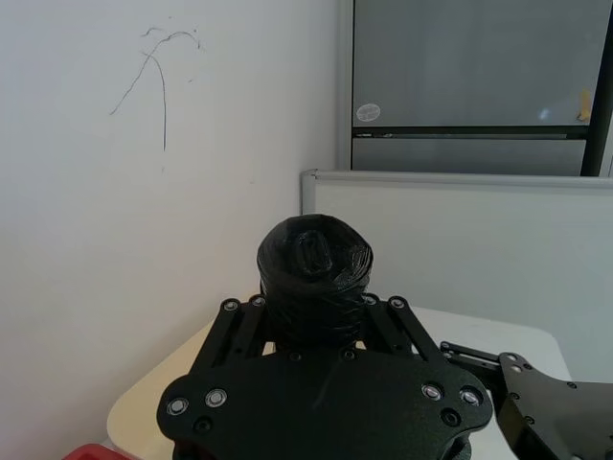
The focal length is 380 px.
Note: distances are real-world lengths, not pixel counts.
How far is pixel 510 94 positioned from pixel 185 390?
1.020 metres

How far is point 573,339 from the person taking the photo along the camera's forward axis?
73.6 centimetres

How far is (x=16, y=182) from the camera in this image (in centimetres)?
32.0

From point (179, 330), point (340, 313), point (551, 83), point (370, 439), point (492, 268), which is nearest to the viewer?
point (370, 439)

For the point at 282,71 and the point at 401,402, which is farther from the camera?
the point at 282,71

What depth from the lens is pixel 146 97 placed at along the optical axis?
17.38 inches

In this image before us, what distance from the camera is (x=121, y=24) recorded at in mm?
402

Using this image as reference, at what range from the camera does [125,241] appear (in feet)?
1.419

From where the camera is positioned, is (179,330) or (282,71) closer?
(179,330)

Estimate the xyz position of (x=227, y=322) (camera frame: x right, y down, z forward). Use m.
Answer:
(-0.030, 0.033, 0.141)

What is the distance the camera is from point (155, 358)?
492mm

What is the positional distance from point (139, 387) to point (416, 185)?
0.607m

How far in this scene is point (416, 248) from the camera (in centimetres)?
80.6

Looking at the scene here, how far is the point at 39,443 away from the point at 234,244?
1.186 ft

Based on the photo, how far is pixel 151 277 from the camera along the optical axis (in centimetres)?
47.4

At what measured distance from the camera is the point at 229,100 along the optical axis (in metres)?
0.589

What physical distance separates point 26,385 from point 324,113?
81.4 cm

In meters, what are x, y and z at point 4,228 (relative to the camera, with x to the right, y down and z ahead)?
(-0.255, -0.005, 0.315)

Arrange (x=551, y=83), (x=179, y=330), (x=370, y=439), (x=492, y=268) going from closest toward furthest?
(x=370, y=439) → (x=179, y=330) → (x=492, y=268) → (x=551, y=83)

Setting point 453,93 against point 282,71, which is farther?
point 453,93

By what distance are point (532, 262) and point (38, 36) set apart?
2.676 ft

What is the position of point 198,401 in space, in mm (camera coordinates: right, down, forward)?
(-29, 44, 100)

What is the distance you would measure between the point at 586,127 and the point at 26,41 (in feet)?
3.407
